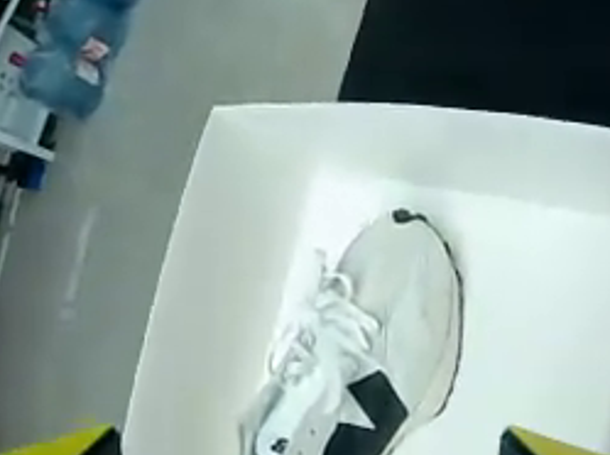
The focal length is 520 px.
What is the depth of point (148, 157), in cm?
192.7
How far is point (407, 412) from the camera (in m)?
0.343
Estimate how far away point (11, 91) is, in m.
2.351
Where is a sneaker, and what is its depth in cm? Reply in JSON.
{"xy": [366, 363], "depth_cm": 33.3}
